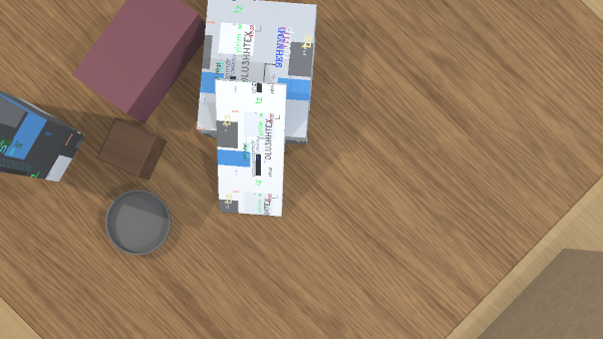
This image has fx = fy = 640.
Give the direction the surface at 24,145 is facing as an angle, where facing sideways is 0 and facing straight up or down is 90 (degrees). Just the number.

0

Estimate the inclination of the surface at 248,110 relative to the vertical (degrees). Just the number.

54

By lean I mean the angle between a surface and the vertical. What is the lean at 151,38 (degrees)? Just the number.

90

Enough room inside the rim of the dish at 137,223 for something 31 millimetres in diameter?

Yep.

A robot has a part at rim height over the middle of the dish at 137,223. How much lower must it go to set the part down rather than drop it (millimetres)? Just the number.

7

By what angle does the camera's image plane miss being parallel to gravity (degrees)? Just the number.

85

